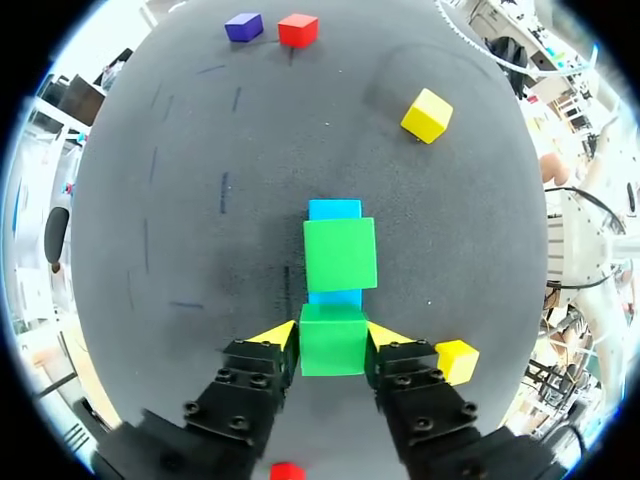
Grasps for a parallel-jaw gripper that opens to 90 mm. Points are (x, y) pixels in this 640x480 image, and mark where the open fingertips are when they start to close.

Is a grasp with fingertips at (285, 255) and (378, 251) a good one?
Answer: Yes

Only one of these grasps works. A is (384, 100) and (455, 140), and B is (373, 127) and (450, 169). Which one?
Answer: A

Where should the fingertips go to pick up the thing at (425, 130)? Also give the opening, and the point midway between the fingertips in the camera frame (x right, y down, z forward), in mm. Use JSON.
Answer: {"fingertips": [[396, 103], [446, 138]], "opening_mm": 53, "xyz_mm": [80, -106, 145]}

